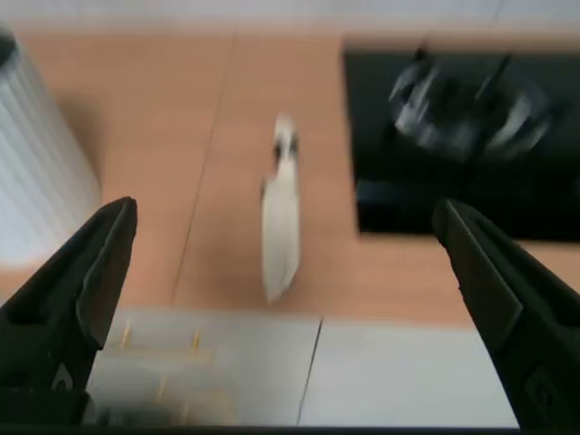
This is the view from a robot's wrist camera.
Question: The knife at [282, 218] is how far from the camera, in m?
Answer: Roughly 0.468 metres.

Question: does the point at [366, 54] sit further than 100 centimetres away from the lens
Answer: no

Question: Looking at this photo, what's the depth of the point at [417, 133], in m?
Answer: Approximately 0.585 metres.

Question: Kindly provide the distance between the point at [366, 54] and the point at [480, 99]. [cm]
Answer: Straight line: 20.9 centimetres.

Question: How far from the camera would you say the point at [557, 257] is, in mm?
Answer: It's about 458 millimetres away.

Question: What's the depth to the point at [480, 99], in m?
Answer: Depth: 0.618 metres.

